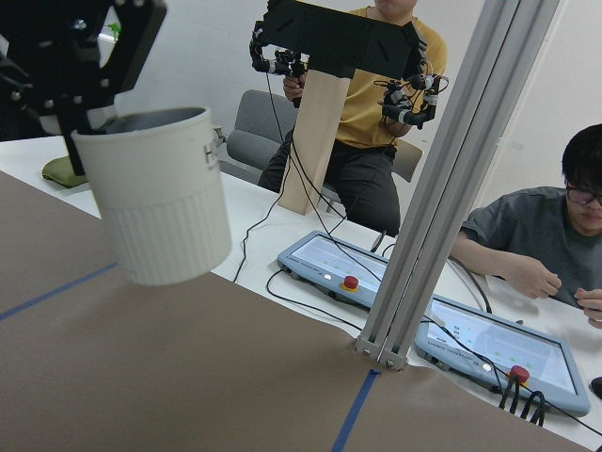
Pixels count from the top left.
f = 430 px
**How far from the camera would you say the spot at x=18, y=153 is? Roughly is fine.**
117 centimeters or so.

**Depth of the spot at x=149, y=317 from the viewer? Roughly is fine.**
About 56 centimeters from the camera.

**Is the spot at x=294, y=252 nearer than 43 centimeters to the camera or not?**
No

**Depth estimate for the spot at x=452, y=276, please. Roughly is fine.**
112 centimeters from the camera.

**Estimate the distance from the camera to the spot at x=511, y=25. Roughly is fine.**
Close to 41 centimeters.

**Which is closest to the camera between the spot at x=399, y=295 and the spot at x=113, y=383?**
The spot at x=113, y=383 is closer.

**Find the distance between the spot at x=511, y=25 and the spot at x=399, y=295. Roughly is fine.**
Somewhere around 31 centimeters.

